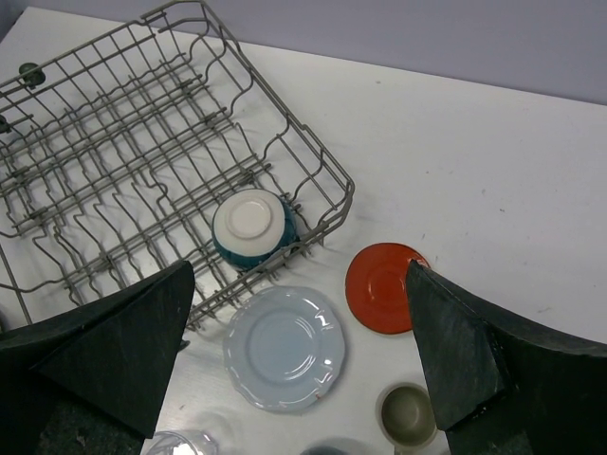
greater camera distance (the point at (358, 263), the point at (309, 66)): point at (309, 66)
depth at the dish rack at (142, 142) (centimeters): 60
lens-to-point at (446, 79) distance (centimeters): 64
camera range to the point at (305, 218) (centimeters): 54
